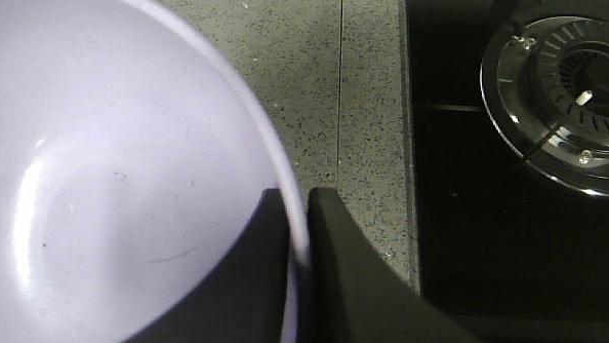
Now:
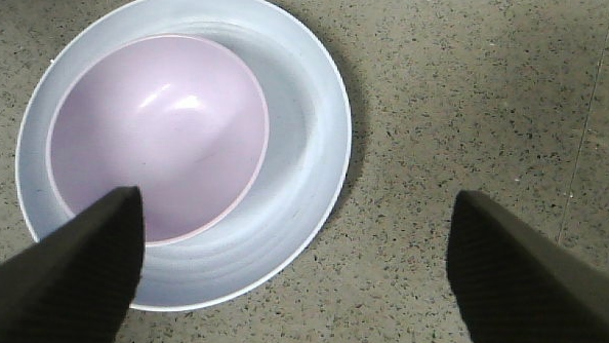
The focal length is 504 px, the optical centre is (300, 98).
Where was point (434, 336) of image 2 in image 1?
hidden
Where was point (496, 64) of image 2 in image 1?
[261, 74]
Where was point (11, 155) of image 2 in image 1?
out of view
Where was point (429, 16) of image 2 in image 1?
hidden
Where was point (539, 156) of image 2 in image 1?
[309, 139]
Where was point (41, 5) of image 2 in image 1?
out of view
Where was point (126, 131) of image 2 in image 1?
out of view
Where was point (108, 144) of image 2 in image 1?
out of view
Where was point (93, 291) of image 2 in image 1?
on the gripper
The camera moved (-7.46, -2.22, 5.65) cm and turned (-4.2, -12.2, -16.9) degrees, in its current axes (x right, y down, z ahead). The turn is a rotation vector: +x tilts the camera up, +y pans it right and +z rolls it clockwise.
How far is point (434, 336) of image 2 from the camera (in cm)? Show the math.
Same point in image 1: hidden, so can't triangulate
Depth ≈ 29.9 cm
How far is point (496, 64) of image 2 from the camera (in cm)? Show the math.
Same point in image 1: (261, 74)
Lens distortion: small
Without the rotation = (261, 74) rotated by (4.2, 12.2, 16.9) degrees = (382, 42)
Shift in x = 382 - 496 = -114 px
Pixels from centre = 382 - 300 = 82 px
Depth = (focal length · move right - pixels from centre · move ahead) / shift = (504 · (-7.46) - 82 · 5.65) / (-114) = (-3759.84 - 463.3) / (-114) = -4223.14 / (-114) = 37.0 cm
